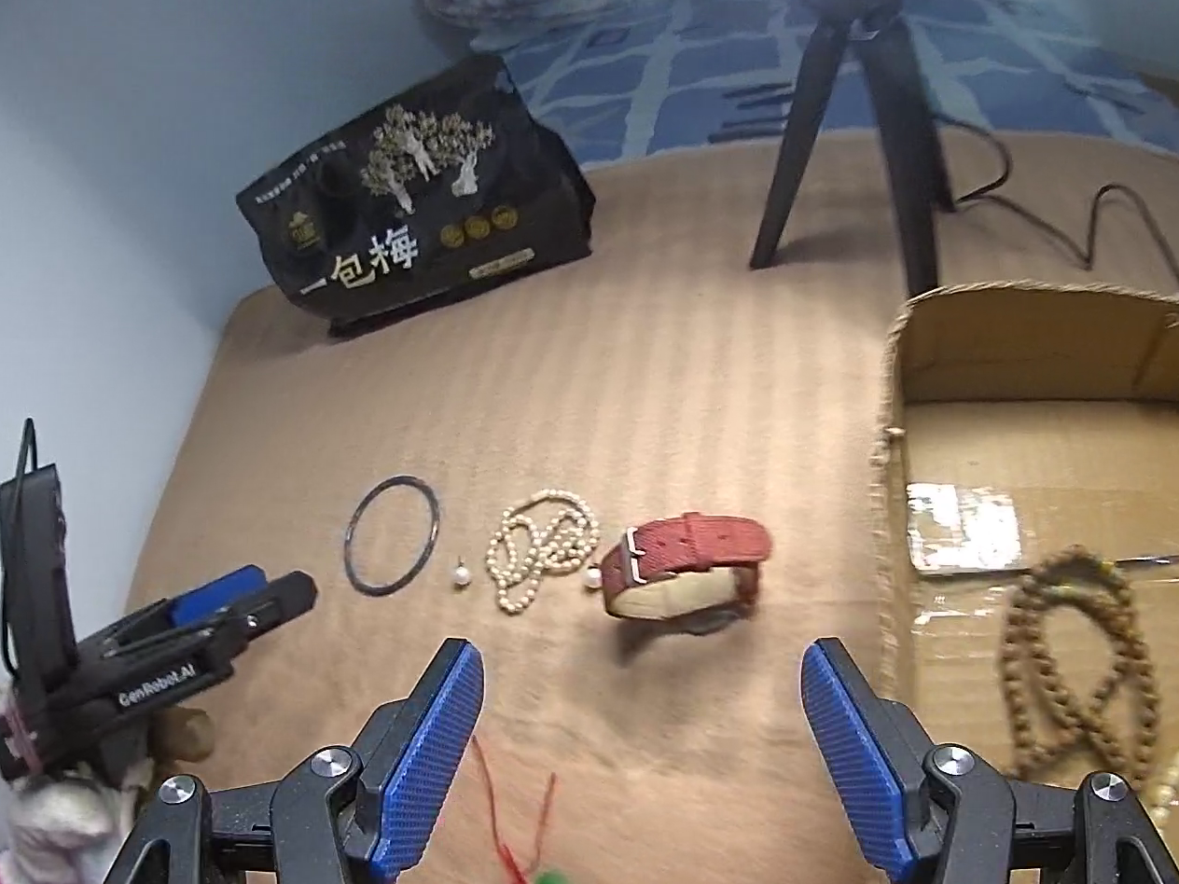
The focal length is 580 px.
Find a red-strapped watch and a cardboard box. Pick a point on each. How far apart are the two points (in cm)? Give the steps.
Red-strapped watch: pixel (687, 565), depth ≈ 18.0 cm
Cardboard box: pixel (1045, 418), depth ≈ 20.0 cm
Difference in the image plane ≈ 16.7 cm
Depth difference = 20.0 - 18.0 = 2.0 cm
Distance = √(difference in the image plane² + depth difference²) = √(16.7² + 2.0²) = 16.8 cm
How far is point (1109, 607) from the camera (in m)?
0.16
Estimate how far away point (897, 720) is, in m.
0.09
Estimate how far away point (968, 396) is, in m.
0.21
